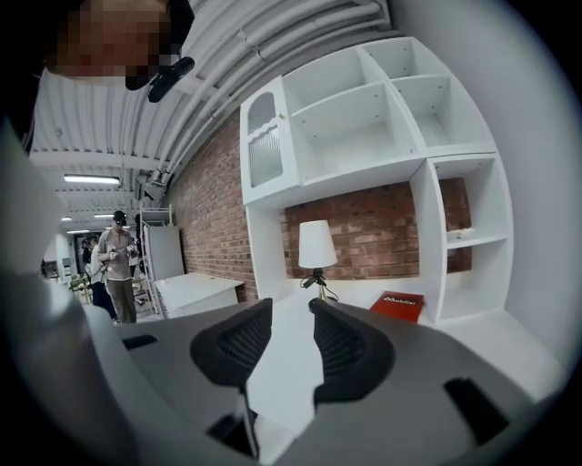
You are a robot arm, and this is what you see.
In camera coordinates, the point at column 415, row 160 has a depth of 0.294 meters.
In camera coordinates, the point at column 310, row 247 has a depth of 0.514 meters.
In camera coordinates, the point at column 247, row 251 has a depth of 1.095 meters.
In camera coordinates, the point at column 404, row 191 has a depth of 0.534 meters.
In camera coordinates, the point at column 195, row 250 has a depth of 1.704 meters.
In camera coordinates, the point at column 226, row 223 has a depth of 1.231 meters.
